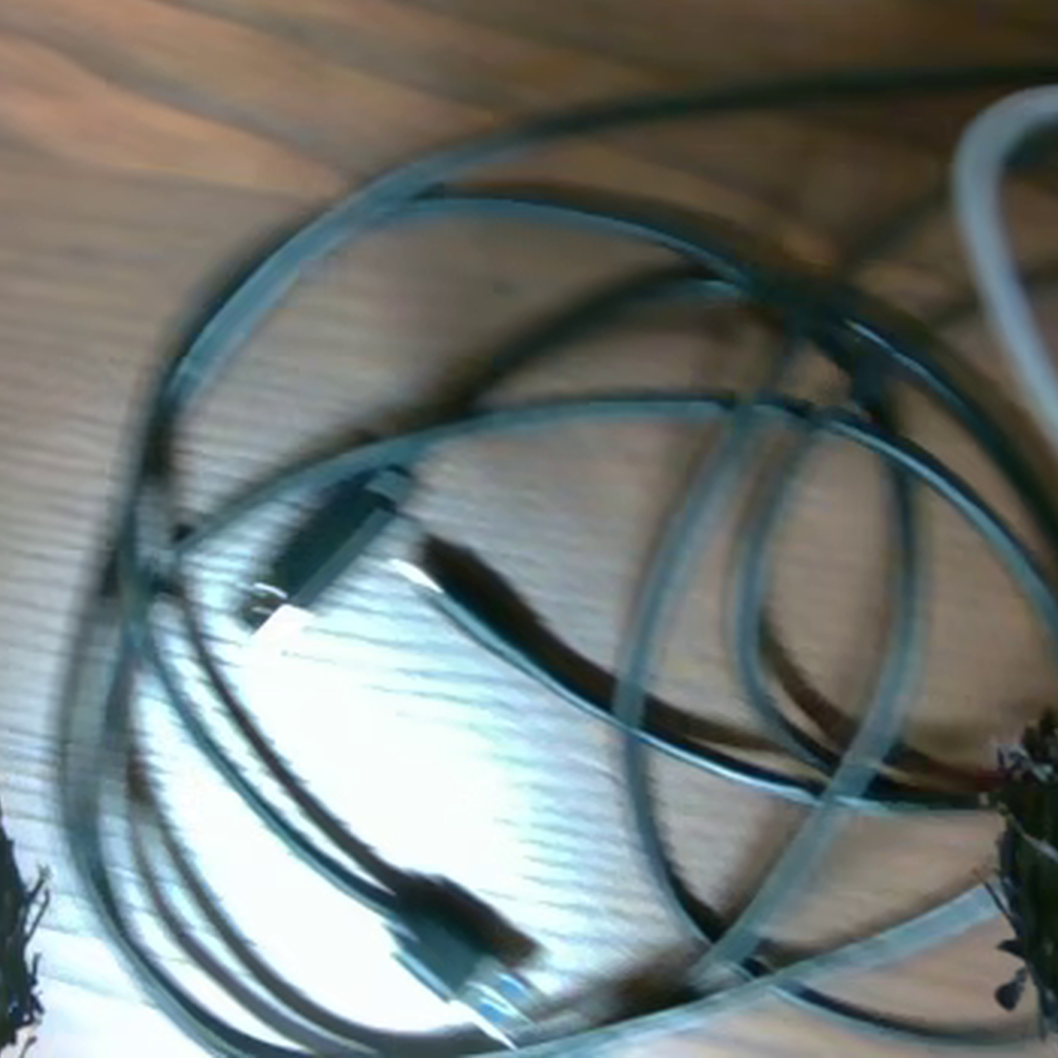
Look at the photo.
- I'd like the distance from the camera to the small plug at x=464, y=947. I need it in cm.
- 20.1 cm
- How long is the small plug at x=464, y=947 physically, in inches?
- 1.4 in
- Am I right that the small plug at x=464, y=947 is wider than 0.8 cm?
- yes
